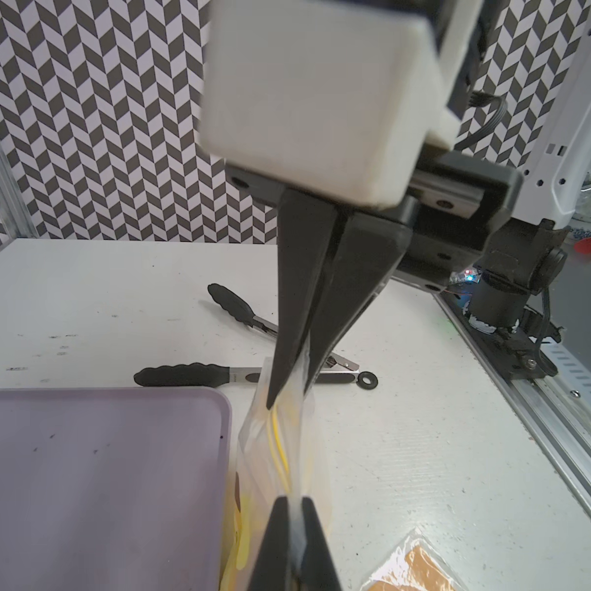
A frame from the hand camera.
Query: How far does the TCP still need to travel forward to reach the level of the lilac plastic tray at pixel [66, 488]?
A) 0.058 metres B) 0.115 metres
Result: B
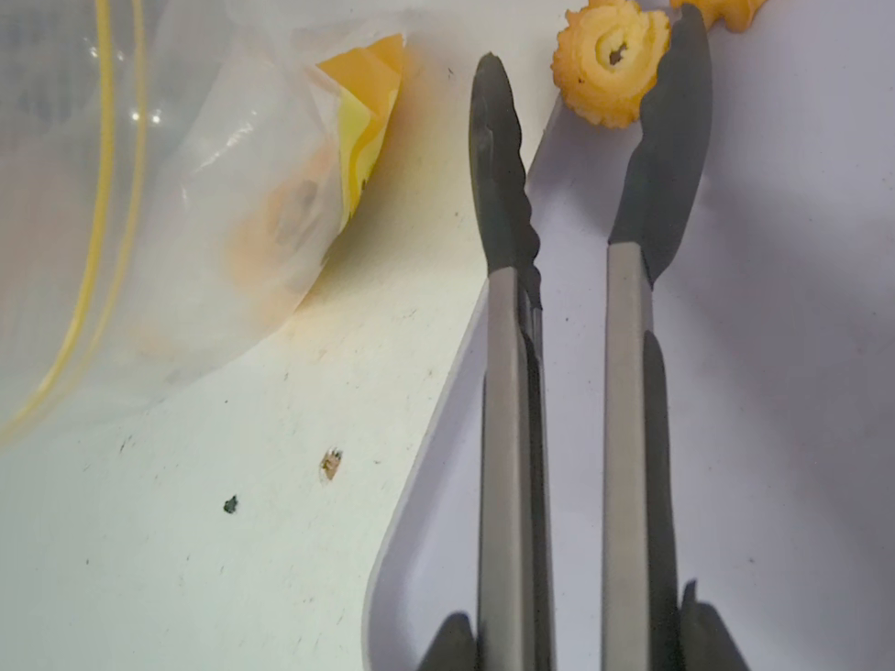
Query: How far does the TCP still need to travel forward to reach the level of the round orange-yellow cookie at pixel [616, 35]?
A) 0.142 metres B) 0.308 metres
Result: A
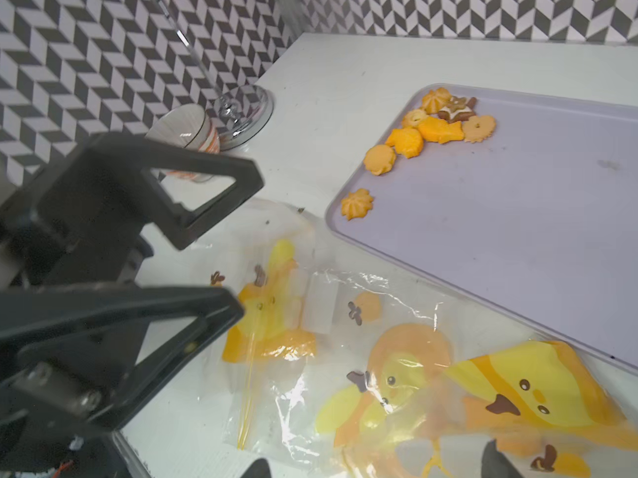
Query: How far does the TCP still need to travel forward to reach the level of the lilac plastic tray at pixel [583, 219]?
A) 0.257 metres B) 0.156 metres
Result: A
